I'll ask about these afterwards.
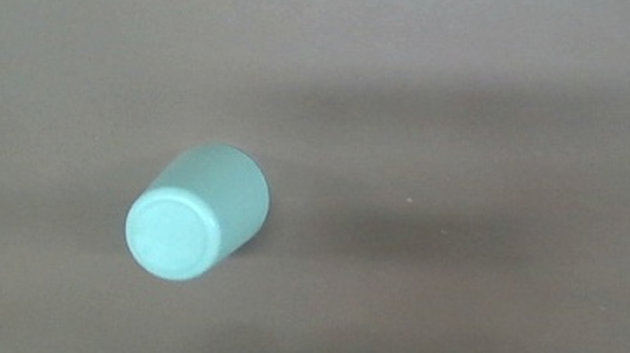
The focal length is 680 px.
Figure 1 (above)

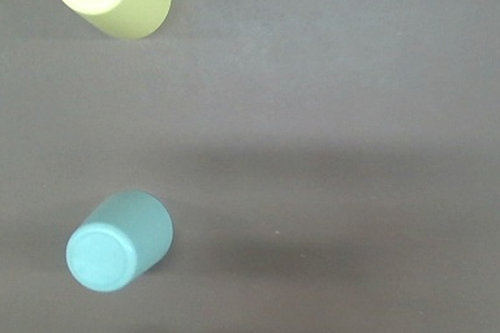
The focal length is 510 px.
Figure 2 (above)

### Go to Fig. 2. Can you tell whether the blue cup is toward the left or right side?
left

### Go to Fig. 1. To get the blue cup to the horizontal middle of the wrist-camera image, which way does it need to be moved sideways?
right

